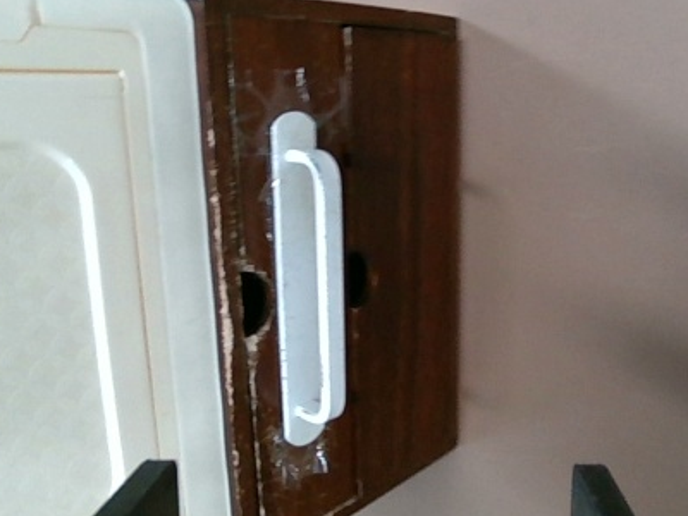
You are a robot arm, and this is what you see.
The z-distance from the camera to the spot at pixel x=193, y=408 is 39.5 centimetres.
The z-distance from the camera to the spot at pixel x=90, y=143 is 33.2 centimetres.
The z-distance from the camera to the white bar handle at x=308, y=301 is 41.6 centimetres.
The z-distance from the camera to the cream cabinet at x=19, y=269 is 32.3 centimetres.
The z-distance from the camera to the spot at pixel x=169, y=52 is 34.8 centimetres.
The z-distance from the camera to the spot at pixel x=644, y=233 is 40.2 centimetres.
